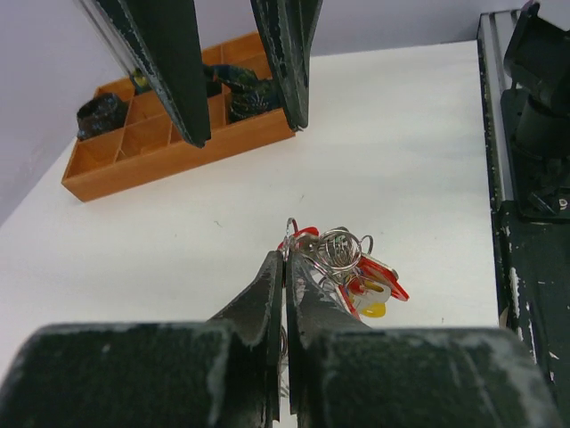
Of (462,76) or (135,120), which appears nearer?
(462,76)

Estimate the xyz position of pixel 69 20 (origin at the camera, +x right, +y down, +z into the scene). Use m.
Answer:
(-0.436, -0.382, 0.679)

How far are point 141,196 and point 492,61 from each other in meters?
0.545

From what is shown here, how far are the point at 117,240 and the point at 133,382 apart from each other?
0.493 metres

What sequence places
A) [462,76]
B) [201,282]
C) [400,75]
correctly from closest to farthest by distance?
[201,282] < [462,76] < [400,75]

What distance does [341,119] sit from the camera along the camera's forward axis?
0.500 metres

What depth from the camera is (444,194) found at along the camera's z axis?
0.381m

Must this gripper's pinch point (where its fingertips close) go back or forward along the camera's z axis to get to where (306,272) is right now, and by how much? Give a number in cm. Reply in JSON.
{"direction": "back", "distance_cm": 3.2}

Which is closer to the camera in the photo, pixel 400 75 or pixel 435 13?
pixel 400 75

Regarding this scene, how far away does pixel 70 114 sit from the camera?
2.253 feet

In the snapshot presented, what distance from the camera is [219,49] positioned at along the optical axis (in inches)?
24.94

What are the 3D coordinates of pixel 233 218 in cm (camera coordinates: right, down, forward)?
(-7.1, 0.7, 43.8)

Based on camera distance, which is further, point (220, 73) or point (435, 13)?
point (435, 13)

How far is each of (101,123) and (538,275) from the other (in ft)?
1.971

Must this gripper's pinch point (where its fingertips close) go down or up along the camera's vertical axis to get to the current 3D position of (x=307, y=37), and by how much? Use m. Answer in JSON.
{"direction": "up", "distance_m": 0.080}

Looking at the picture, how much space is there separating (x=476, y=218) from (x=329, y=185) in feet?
0.550

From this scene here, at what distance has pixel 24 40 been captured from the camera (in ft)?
1.971

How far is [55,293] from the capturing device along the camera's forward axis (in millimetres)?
440

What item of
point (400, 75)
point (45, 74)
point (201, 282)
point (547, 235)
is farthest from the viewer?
point (45, 74)

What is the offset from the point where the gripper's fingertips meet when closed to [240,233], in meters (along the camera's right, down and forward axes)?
(-0.059, 0.005, 0.274)

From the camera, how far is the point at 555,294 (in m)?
0.291

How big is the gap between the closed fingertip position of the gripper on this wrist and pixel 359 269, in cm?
6.2

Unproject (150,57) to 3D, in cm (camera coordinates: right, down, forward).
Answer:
(-4.3, -4.8, 10.6)

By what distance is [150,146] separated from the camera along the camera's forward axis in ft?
1.849

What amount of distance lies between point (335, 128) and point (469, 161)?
0.181m

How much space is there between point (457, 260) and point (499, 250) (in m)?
0.040

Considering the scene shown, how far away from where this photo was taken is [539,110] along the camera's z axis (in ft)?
1.075
